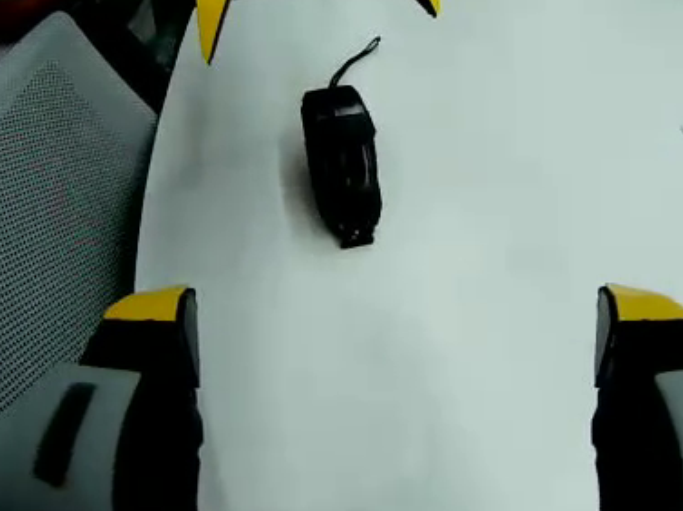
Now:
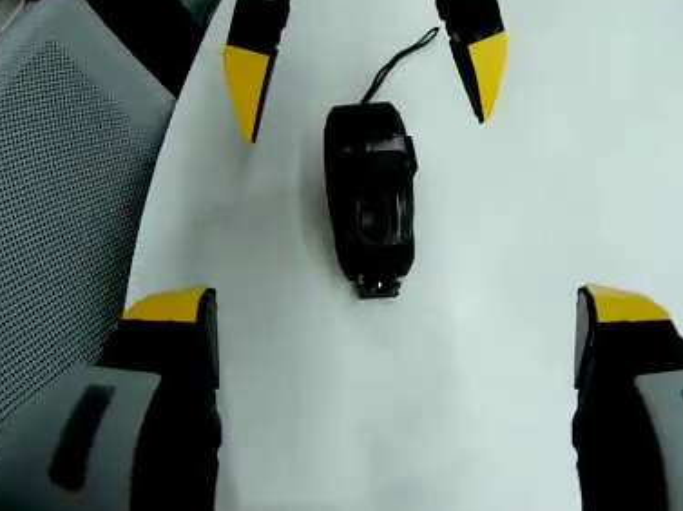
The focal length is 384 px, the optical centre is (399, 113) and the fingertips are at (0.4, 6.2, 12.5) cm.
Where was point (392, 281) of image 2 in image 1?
[368, 228]
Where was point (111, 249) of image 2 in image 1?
[115, 243]
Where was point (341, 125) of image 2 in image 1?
[314, 102]
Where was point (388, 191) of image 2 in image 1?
[356, 144]
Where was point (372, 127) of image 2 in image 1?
[339, 100]
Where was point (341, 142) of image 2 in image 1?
[315, 112]
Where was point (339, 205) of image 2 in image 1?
[320, 162]
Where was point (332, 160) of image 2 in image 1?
[310, 127]
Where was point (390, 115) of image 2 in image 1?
[352, 93]
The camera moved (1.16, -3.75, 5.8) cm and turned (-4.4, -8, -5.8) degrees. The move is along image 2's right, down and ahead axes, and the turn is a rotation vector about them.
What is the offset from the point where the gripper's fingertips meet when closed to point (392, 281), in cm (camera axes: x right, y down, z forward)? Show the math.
Same point in image 1: (368, 228)
Lens distortion: too large to triangulate
Depth by eye ≈ 20.9 cm
Right of the camera ≈ -0.4 cm
Down from the camera ≈ 9.8 cm
From the fingertips = (right, down, depth) - fingertips = (-0.4, 9.8, 20.9) - (0.4, 6.2, 12.5) = (-0.8, 3.6, 8.4) cm
Between the fingers? no
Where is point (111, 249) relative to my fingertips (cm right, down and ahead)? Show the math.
Same point in image 1: (115, 243)
Lens distortion: significant, but it mostly cancels in the depth
Corrected for the turn = (115, 243) rotated by (4.4, 8, 5.8) degrees = (186, 178)
Shift in x = 186 - 111 = 75 px
Pixels from centre = 186 - 399 = -213 px
Depth = (focal length × move right - pixels from centre × move ahead) / shift = (384 × 1.16 - (-213) × 5.8) / 75 = (445.44 - (-1235.4)) / 75 = 1680.84 / 75 = 22.4 cm
Right of the camera ≈ -22.5 cm
Down from the camera ≈ 10.6 cm
From the fingertips = (right, down, depth) - fingertips = (-22.5, 10.6, 22.4) - (0.4, 6.2, 12.5) = (-22.9, 4.4, 9.9) cm
Between the fingers? no
